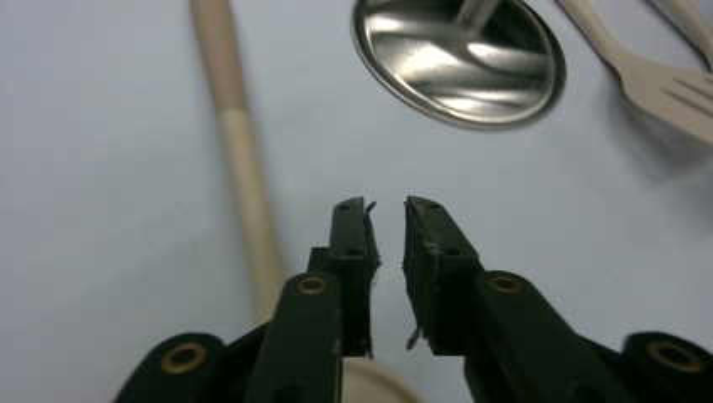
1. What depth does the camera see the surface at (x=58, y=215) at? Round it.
14cm.
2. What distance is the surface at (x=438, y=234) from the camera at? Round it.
8cm.
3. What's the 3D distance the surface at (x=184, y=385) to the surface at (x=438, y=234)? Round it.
6cm.
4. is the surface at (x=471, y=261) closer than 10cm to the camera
Yes.
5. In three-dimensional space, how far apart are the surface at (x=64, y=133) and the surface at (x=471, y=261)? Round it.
18cm.
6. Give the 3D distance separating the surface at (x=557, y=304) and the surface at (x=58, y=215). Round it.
22cm.
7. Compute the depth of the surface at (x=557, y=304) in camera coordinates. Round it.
17cm.
